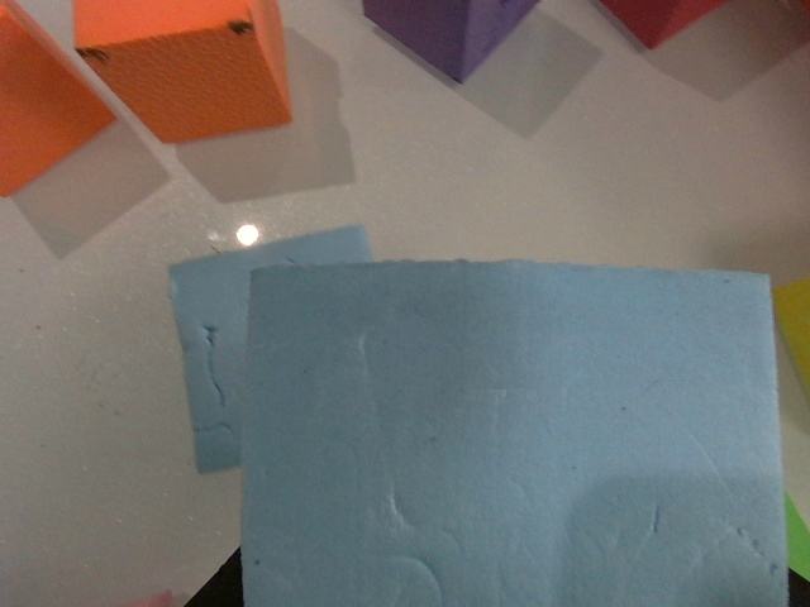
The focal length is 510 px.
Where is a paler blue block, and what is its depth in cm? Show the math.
Position in the image: (506, 431)
Endpoints: (243, 433), (778, 433)
Size in the image = 778 − 243 = 535 px
True size ≈ 6.2 cm
Depth = focal length × true size / size in the image = 510 × 6.2 / 535 = 5.9 cm
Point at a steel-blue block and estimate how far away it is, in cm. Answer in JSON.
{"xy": [209, 343], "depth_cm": 14.3}
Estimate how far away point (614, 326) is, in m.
0.058
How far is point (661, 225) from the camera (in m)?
0.211
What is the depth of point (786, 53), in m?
0.228
